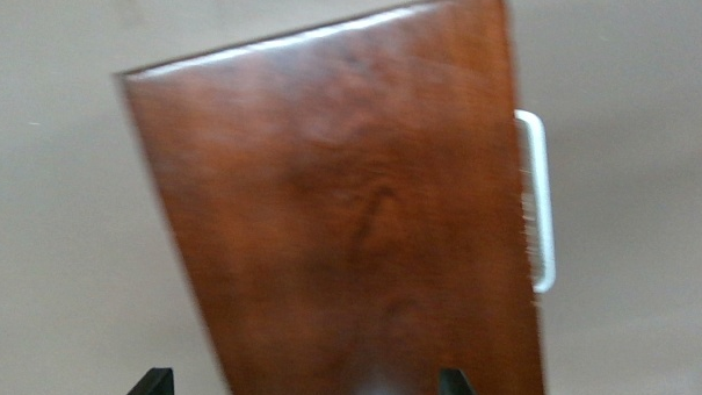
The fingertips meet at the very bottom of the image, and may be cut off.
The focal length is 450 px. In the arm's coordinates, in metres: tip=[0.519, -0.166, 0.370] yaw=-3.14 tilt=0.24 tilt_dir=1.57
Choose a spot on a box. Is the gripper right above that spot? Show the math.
Box: at (342, 228)
Spot straight below the gripper: (320, 222)
Offset right in the image ≈ 0.016 m
Offset up in the image ≈ -0.004 m
Image right, in the arm's axes = (cos(yaw), sin(yaw)) = (cos(-3.14), sin(-3.14)) = (-1.000, -0.002)
Image up, in the arm's axes = (-sin(yaw), cos(yaw)) = (0.002, -1.000)
Move = offset right × image right + offset up × image up = 0.016 × (-1.000, -0.002) + (-0.004) × (0.002, -1.000) = (-0.016, 0.004) m
Goal = tip + move = (0.519, -0.166) + (-0.016, 0.004) = (0.503, -0.162) m
Distance to move = √((-0.016)² + 0.004²) = 0.016 m
Lined up (within 0.02 m)? 0.016 < 0.02, so yes
